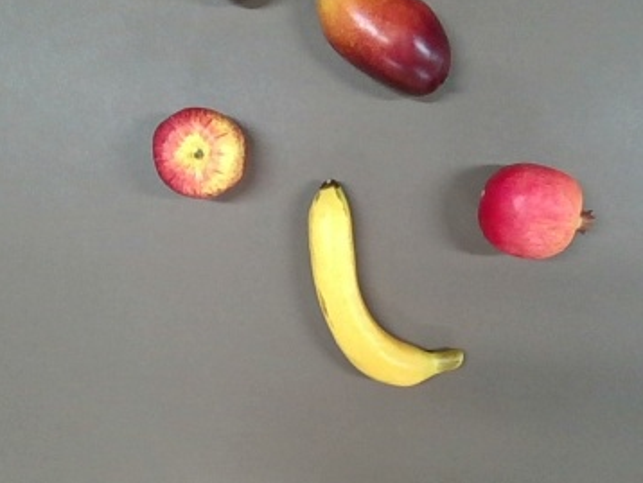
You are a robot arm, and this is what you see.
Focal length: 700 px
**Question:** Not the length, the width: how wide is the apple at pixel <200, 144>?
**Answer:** The real width of the apple at pixel <200, 144> is roughly 7.0cm.

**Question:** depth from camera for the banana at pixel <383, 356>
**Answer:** In this image, the depth of the banana at pixel <383, 356> is roughly 57.5cm.

